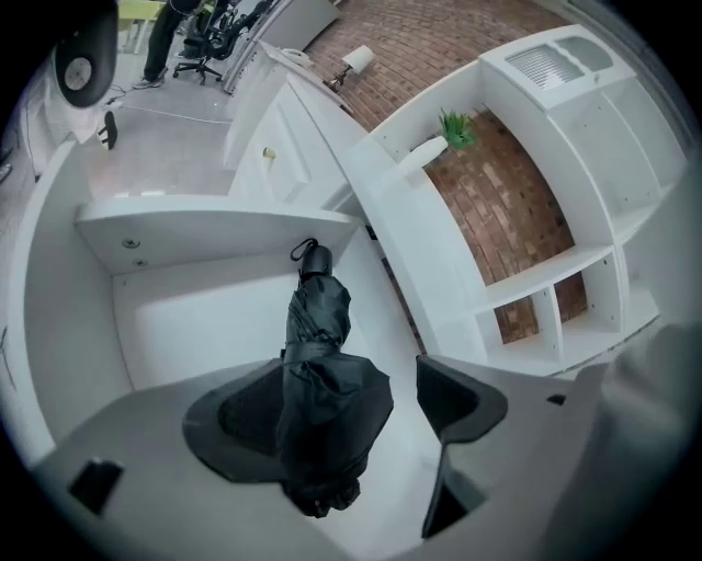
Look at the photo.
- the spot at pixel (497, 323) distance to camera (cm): 55.3
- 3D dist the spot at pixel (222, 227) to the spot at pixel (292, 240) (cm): 8.4
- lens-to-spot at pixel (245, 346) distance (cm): 13.7
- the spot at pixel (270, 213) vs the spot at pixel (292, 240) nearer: spot at pixel (270, 213)
